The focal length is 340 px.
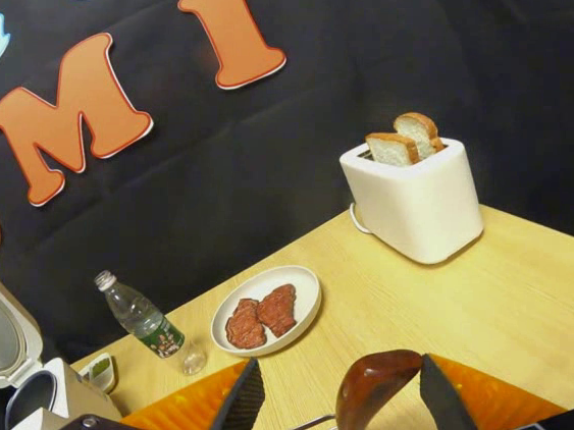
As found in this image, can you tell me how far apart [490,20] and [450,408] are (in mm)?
851

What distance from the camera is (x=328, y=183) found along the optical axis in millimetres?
759

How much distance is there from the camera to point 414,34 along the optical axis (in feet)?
2.148

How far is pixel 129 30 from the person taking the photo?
0.538 m

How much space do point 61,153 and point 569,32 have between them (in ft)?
3.695

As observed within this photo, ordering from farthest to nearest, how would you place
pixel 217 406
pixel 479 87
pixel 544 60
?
pixel 479 87
pixel 544 60
pixel 217 406

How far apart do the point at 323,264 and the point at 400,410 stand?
33.7 centimetres

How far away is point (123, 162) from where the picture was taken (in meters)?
0.636

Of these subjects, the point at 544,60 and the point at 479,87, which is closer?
the point at 544,60

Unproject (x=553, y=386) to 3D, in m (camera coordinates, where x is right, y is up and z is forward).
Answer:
(0.217, -0.169, 0.169)

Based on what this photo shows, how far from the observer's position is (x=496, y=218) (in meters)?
0.414

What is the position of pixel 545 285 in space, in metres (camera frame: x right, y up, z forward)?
(0.280, -0.090, 0.267)

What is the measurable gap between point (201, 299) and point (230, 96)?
1.622 ft

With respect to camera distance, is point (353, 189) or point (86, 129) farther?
point (86, 129)

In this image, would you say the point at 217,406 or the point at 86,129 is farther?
the point at 86,129

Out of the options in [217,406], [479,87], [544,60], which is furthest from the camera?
[479,87]

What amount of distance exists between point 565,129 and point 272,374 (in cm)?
78.4

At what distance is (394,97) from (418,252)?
50.2 centimetres

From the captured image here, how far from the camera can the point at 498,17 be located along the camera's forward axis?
0.504m

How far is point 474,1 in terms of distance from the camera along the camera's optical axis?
1.731 ft

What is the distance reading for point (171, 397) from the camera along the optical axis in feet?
0.335

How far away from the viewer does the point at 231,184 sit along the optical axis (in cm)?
71.0

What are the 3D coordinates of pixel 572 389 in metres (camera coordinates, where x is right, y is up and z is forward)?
(0.229, -0.169, 0.153)
